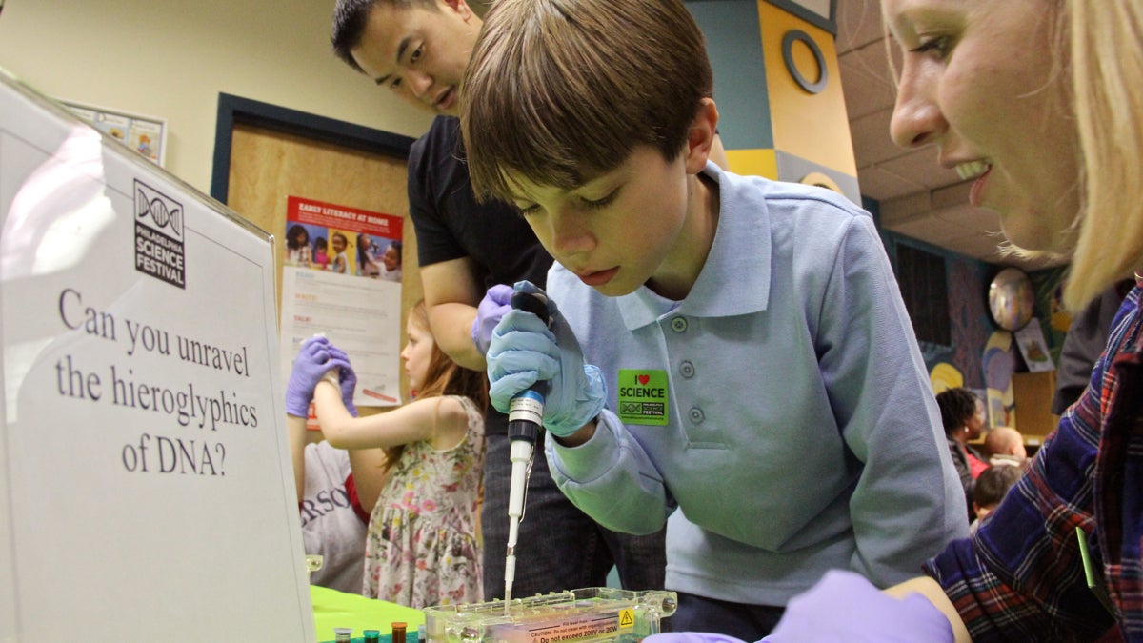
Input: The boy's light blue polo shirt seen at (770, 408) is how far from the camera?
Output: 110.8 centimetres
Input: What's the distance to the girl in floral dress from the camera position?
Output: 198.7 centimetres
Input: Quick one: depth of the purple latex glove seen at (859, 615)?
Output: 75.4 centimetres
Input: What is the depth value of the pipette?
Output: 103.6 centimetres
